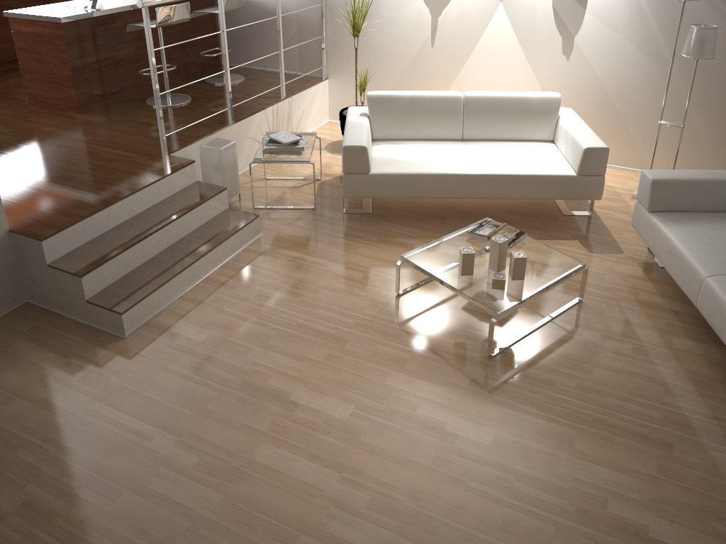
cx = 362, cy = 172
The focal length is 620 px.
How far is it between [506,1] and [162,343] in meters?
3.77

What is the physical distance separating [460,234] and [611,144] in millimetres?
2227

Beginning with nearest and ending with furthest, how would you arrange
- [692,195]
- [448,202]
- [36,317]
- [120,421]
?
[120,421]
[36,317]
[692,195]
[448,202]

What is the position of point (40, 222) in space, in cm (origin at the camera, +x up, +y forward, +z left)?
(-27, 339, 176)

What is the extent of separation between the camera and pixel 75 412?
2.72 meters

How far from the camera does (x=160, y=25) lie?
501 centimetres

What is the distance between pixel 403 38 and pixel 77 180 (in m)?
3.09

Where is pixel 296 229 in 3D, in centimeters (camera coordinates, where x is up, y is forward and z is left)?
(-39, 425, 46)

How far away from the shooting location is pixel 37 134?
4690 millimetres

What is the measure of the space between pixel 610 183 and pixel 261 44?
364 centimetres

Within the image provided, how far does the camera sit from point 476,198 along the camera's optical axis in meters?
4.25

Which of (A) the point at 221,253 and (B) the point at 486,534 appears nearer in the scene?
(B) the point at 486,534

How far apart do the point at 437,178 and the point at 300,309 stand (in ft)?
4.43

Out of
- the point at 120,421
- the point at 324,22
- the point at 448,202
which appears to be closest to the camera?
the point at 120,421

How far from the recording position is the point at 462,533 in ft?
7.22

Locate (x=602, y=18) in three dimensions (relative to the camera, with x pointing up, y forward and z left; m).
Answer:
(1.22, 4.88, -1.89)

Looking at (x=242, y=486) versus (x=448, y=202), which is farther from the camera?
(x=448, y=202)

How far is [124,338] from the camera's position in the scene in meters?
3.19

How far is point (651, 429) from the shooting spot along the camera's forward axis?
2.63 metres

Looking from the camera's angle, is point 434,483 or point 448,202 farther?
point 448,202

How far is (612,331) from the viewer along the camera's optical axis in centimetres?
324

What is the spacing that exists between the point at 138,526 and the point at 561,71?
14.4 ft

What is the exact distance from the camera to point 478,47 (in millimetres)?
5408
